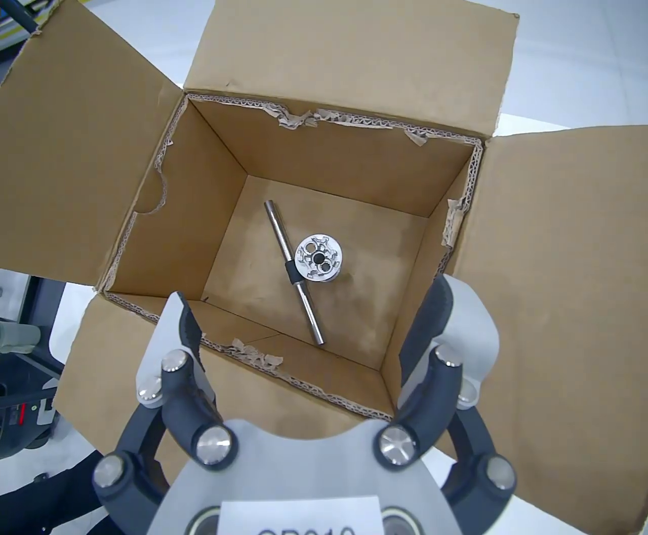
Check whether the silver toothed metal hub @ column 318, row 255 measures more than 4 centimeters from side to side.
Yes
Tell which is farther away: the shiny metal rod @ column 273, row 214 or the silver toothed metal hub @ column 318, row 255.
The shiny metal rod
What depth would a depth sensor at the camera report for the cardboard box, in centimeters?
Approximately 21.4 centimeters
